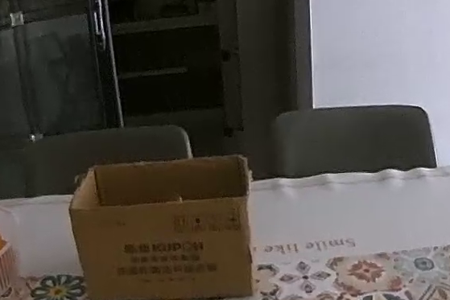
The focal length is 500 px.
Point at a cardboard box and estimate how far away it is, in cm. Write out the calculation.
Position in the image: (163, 230)
Endpoints: (73, 235), (249, 225)
Span in pixels = √((249 - 73)² + (235 - 225)²) = 176 px
Physical span ≈ 22.6 cm
Depth = focal length · physical span / span in pixels = 500 · 22.6 / 176 = 64.2 cm
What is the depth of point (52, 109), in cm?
185.0
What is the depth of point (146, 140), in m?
0.997
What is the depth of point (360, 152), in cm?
104.2
